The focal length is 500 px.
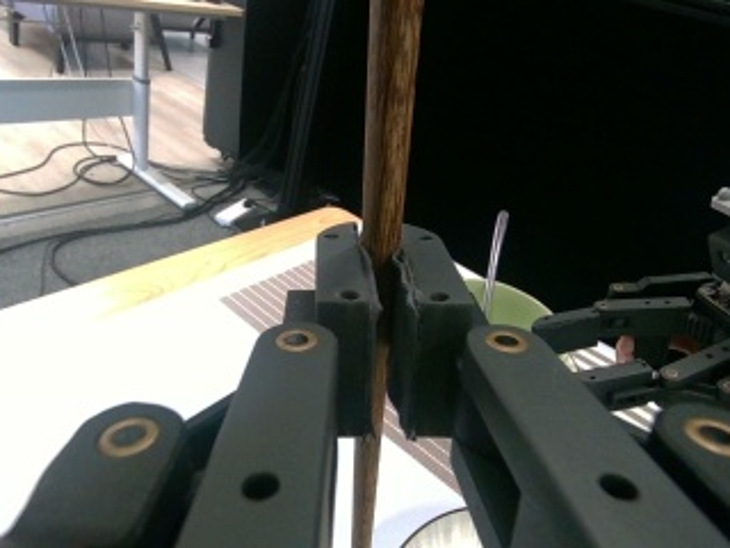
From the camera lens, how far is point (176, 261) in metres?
0.551

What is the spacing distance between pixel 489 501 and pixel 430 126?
152.5 centimetres

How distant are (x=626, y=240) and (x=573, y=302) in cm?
21.8

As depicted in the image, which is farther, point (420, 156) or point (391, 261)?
point (420, 156)

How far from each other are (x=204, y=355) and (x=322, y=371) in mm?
377

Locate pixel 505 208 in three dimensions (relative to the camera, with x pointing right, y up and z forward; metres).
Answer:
(0.397, 0.185, 1.425)

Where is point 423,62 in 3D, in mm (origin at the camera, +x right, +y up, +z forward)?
(170, 622, 1462)

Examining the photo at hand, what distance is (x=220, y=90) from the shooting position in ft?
6.779

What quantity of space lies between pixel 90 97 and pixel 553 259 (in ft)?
5.487

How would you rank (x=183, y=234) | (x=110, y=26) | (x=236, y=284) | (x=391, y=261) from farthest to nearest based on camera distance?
(x=110, y=26), (x=183, y=234), (x=236, y=284), (x=391, y=261)

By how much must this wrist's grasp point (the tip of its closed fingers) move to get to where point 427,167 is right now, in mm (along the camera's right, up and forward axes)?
(190, 334, 1447)

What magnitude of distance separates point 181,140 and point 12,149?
29.47 inches

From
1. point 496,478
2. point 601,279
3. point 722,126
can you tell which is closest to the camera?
point 496,478

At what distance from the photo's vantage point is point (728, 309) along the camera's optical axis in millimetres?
264

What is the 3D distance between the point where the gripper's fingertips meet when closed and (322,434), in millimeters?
58

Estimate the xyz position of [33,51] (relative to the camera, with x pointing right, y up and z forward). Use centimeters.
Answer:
(-215.7, 144.7, 308.7)

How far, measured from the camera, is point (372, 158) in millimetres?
91

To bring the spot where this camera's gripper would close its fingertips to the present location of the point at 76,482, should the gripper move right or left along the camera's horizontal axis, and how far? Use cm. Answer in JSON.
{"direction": "left", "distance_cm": 3.4}

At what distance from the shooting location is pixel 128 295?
1.570ft

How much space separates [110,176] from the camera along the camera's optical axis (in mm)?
1973

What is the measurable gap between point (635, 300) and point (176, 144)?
249.3 centimetres

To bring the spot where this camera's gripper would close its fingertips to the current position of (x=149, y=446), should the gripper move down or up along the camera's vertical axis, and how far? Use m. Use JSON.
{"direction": "down", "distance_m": 0.018}

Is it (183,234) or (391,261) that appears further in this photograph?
(183,234)

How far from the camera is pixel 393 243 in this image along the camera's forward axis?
0.100m

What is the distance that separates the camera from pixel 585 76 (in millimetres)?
1197

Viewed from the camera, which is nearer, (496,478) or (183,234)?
(496,478)

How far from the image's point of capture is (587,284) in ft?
4.349
